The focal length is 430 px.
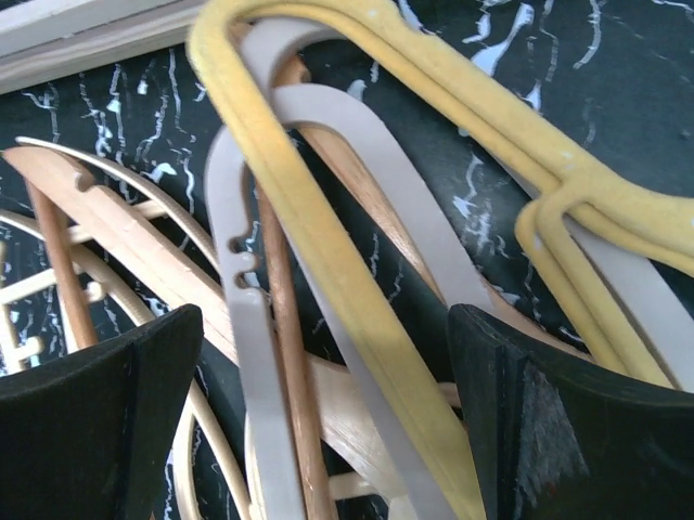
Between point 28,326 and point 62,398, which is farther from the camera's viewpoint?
point 28,326

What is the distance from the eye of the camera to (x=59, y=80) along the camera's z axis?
24.7 cm

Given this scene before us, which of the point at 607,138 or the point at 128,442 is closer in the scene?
the point at 128,442

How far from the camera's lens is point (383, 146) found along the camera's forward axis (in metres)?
0.16

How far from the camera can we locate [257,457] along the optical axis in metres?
0.17

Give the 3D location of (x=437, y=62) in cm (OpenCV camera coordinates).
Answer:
(2.9, -6.6, 13.9)

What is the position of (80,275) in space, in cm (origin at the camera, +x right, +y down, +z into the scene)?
(-14.2, 0.6, 22.4)

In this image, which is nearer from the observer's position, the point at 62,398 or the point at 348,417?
the point at 62,398

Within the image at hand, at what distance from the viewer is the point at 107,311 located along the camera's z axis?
0.786 feet

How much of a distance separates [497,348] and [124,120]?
0.750 ft

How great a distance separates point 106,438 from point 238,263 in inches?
3.53

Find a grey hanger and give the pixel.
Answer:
[255,358]

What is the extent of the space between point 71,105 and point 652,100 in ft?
0.95

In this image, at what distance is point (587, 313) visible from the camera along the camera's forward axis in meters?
0.14

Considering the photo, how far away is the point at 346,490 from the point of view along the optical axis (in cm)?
18.7

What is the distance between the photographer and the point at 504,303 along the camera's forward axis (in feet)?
0.51

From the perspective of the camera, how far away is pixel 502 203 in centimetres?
17.6

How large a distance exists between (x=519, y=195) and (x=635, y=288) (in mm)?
56
